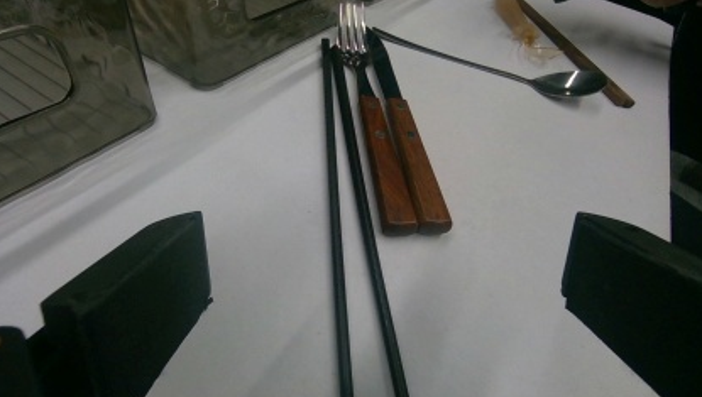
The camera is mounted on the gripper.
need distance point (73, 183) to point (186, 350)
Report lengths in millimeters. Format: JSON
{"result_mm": 97}
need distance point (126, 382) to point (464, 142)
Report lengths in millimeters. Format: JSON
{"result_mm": 211}
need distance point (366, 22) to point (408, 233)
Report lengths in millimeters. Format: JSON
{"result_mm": 219}
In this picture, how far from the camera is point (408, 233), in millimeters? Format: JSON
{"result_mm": 176}
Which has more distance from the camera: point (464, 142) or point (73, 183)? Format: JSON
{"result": "point (464, 142)"}
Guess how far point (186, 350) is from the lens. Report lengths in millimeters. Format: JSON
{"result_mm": 127}
